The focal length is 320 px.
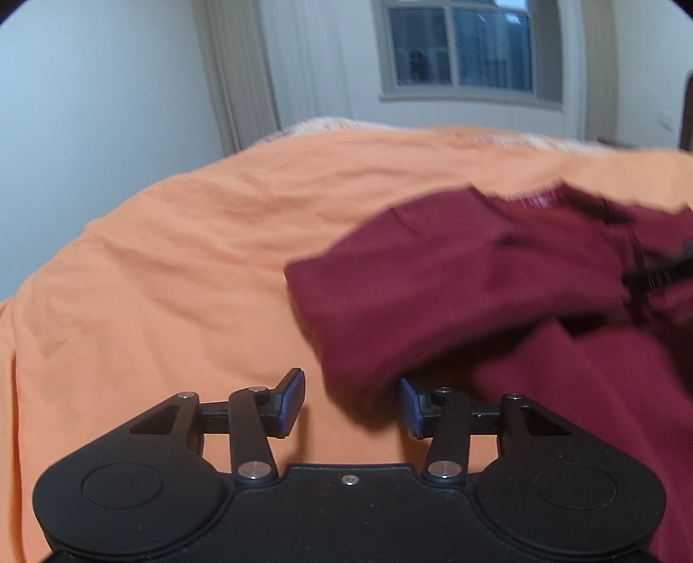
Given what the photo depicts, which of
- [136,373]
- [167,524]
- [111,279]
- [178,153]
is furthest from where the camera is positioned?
[178,153]

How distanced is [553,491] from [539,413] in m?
0.038

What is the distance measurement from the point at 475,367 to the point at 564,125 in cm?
271.0

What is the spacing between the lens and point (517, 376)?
5.92 inches

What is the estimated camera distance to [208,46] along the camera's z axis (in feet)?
6.248

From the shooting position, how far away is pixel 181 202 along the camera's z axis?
422 mm

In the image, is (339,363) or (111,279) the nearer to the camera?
(339,363)

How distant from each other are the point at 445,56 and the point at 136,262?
3231mm

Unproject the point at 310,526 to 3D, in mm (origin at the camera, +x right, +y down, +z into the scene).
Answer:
(-6, 39, 46)

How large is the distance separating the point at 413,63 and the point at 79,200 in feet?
9.612

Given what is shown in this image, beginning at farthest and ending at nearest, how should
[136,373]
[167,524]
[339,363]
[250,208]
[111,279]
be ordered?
[250,208]
[111,279]
[136,373]
[339,363]
[167,524]

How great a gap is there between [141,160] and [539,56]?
340.7cm

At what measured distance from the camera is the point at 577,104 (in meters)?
1.619

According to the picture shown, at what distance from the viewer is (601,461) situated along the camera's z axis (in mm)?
51

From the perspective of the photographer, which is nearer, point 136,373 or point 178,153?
point 136,373

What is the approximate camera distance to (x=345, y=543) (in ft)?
0.138

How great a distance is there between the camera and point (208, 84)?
210.0cm

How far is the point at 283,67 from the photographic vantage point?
6.818 feet

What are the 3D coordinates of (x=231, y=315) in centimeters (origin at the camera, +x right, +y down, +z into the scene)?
(-9.5, 1.2, 25.6)

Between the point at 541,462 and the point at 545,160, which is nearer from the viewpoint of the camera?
the point at 541,462

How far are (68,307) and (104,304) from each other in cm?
6.5

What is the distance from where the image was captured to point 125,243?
1.161 ft

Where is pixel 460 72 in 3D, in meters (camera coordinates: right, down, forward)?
(1.081, -2.171, 2.376)
